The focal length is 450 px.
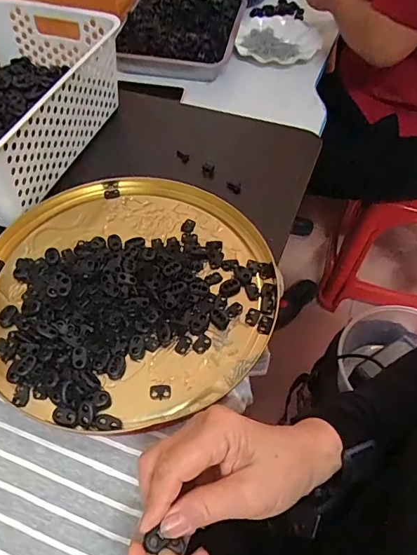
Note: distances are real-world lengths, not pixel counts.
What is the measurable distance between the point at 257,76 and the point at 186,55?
0.146 m

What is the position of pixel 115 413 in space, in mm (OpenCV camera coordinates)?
(-79, 115, 371)

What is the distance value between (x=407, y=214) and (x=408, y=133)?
0.258 m

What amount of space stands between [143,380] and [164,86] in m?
0.680

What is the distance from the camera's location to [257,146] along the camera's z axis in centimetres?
70.6

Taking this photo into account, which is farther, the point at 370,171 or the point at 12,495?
the point at 370,171

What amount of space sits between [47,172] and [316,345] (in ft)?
3.067

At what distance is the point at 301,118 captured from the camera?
2.898ft

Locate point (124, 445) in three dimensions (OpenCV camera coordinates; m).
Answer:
(-0.068, 0.137, 0.357)

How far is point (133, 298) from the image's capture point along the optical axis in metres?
0.419

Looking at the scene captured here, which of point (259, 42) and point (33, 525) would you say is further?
point (259, 42)

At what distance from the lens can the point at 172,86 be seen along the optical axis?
0.919m

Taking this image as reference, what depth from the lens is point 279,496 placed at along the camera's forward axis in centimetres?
27.1

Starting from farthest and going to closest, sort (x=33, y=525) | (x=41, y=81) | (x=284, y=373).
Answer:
(x=284, y=373), (x=41, y=81), (x=33, y=525)

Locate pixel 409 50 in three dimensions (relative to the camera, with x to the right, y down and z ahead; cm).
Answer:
(33.0, -37.4, 76.8)

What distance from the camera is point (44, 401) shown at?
375mm

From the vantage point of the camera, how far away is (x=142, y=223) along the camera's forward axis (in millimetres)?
507

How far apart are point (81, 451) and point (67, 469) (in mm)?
17

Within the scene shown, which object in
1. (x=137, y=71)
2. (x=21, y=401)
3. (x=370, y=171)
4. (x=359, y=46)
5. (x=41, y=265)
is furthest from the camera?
(x=370, y=171)

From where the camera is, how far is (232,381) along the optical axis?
0.392 m

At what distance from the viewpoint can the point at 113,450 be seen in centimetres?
35.3

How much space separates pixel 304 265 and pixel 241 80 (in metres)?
0.750

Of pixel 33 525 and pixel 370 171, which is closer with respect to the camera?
pixel 33 525
